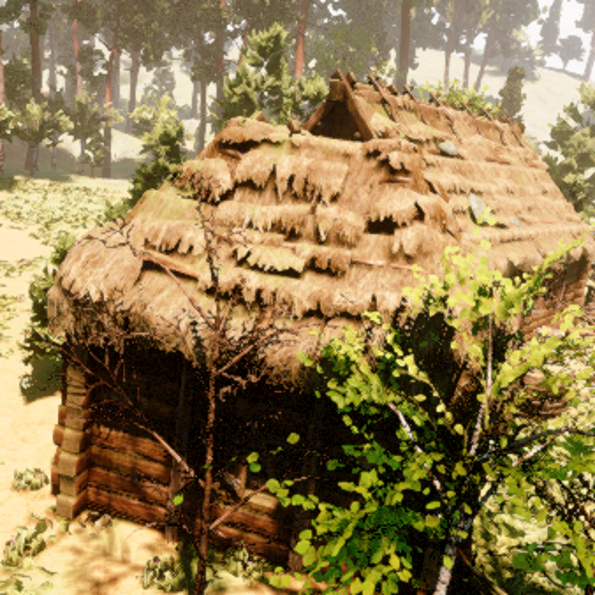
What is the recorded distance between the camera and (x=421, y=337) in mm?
7161

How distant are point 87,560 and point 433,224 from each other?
709cm

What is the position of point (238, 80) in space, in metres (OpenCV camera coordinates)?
(-3.32, -12.34, 30.56)

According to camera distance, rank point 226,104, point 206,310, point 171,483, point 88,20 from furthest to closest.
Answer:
point 88,20, point 226,104, point 171,483, point 206,310

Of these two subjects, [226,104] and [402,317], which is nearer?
[402,317]

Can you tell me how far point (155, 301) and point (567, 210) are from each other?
19.9m

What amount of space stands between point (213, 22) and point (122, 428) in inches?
1893

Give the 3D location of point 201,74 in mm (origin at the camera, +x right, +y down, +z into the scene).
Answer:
(-8931, -20912, 50558)

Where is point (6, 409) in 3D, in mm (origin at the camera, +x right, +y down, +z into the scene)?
(-6194, 2290, 12436)

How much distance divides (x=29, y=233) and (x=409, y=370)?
2441 cm

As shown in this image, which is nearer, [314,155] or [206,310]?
[206,310]

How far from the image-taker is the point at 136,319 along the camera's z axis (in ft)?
25.9

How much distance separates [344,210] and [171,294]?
9.20 ft

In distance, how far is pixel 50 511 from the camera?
9533 millimetres

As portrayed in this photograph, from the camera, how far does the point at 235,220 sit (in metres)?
8.43

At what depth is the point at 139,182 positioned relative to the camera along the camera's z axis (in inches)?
904

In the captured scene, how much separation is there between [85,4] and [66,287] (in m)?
49.3

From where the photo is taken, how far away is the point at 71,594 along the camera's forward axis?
825 cm

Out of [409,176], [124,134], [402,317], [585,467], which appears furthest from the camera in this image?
[124,134]

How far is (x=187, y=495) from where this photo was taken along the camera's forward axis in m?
9.25

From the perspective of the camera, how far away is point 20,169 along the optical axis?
143 feet

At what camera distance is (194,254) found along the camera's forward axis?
826cm
